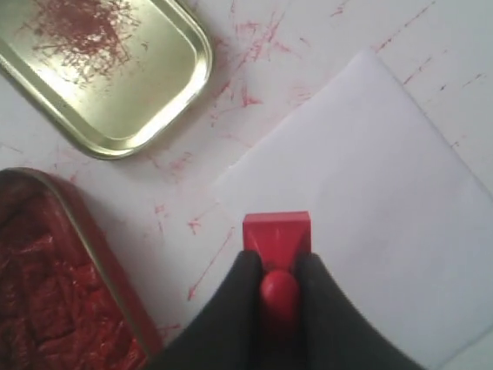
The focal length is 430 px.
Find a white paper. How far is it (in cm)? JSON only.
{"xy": [391, 236], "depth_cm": 22.1}
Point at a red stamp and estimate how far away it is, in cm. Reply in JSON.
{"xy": [276, 238], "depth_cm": 11.7}
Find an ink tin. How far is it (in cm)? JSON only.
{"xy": [61, 323], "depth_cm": 21.5}
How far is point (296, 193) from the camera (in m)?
0.221
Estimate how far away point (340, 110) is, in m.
0.224
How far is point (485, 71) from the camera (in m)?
0.226
